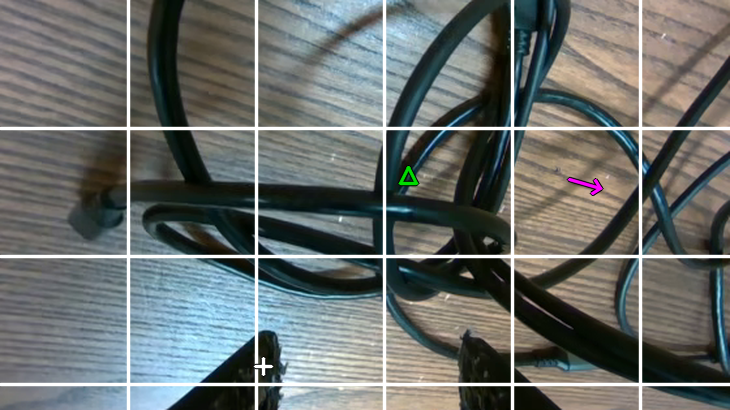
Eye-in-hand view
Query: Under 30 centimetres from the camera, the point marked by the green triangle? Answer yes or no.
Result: yes
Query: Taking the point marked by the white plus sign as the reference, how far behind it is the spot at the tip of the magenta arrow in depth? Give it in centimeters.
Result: 9.1 centimetres
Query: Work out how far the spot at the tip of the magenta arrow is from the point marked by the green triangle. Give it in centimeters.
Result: 8.6 centimetres
